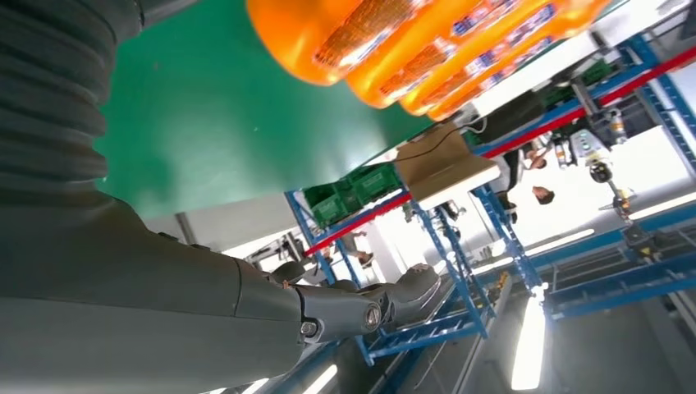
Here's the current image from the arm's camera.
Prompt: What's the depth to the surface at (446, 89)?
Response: 336 mm

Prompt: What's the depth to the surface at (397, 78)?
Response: 251 mm

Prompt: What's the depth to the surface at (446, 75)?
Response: 321 mm

